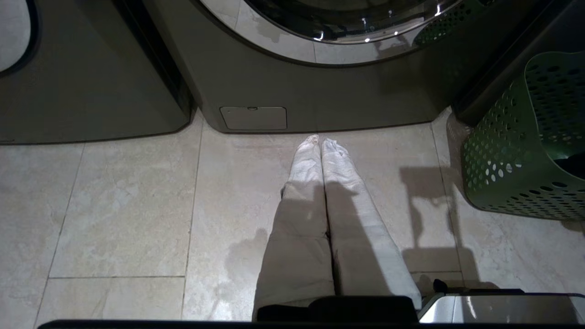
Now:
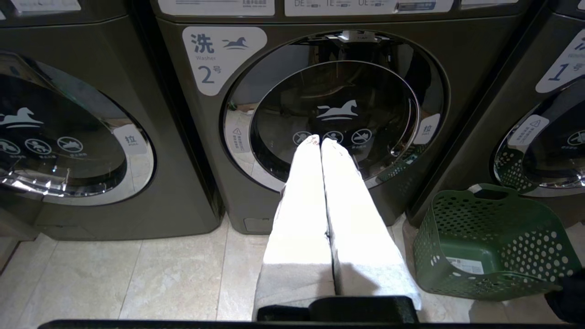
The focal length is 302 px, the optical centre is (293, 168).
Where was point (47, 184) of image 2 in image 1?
out of view
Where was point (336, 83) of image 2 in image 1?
out of view
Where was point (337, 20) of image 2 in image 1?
out of view
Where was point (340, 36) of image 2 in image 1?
out of view
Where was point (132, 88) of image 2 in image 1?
out of view
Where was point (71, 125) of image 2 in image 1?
out of view
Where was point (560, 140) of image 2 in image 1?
out of view
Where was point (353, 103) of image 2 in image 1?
out of view
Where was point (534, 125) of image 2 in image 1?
out of view
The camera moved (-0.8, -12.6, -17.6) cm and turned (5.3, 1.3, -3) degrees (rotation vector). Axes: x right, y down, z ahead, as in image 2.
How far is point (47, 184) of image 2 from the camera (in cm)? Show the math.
In image 1: out of view, so can't triangulate
Depth by eye: about 83.6 cm
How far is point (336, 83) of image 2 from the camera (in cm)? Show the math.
In image 1: out of view, so can't triangulate
Depth by eye: about 63.7 cm
